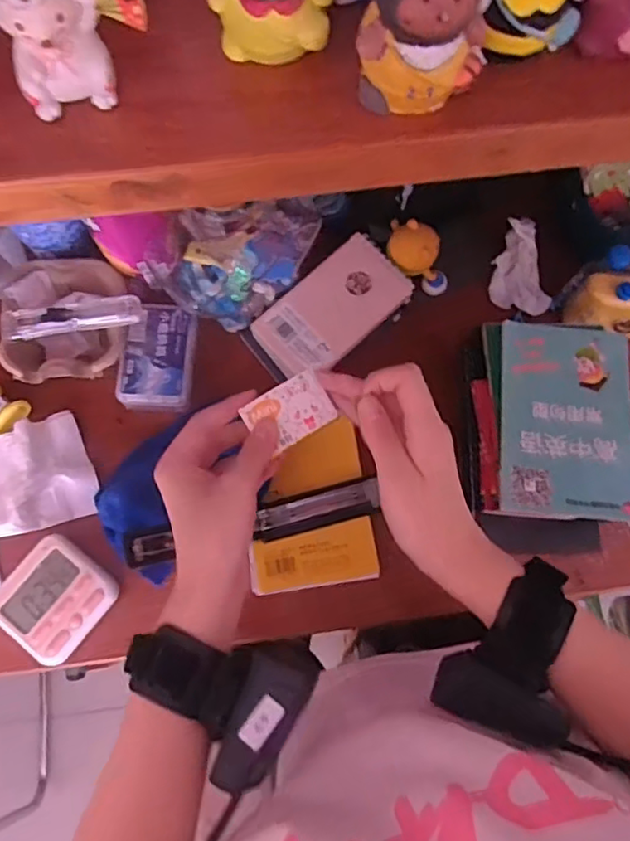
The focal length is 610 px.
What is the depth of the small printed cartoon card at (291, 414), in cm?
39.4
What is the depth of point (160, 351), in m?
0.52
